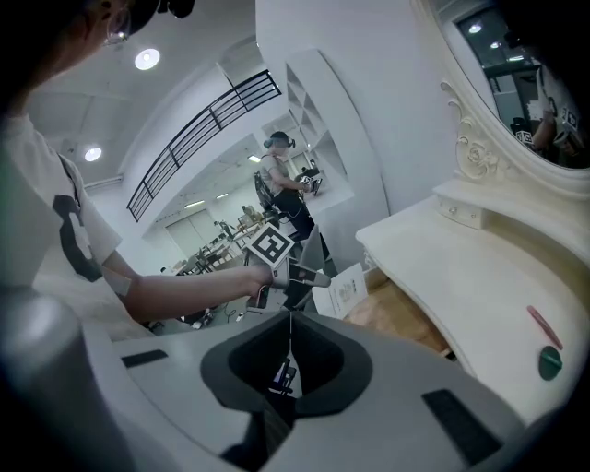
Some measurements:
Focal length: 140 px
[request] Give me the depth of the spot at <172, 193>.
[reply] Around 305.3 centimetres.
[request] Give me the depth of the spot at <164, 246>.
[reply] Around 385.5 centimetres.
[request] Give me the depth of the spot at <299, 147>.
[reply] Around 320.4 centimetres.
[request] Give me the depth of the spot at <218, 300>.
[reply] Around 22.4 centimetres.
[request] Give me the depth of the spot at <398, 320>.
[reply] Around 30.4 centimetres.
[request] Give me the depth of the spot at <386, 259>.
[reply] Around 34.2 centimetres.
